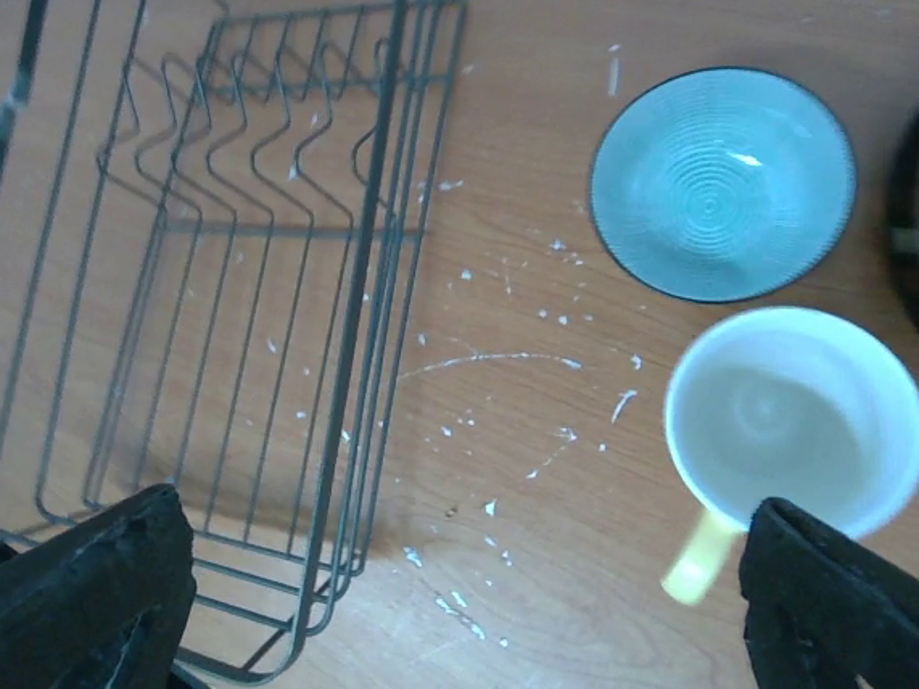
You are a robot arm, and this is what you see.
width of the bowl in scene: 4 in.
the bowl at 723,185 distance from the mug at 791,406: 5 in.
